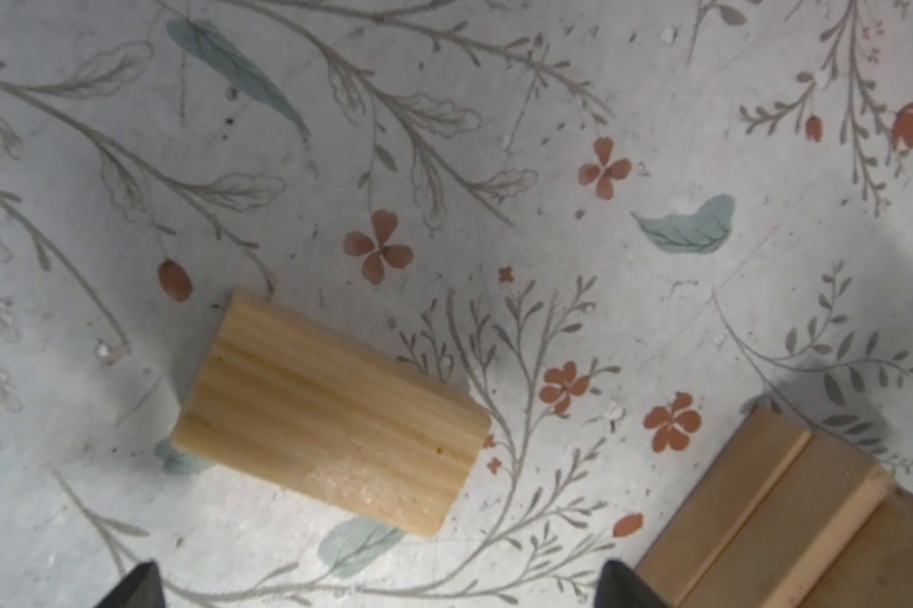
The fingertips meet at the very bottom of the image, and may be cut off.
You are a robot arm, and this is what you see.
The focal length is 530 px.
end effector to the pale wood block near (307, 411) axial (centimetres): 2
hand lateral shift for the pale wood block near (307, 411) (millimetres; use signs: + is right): -13
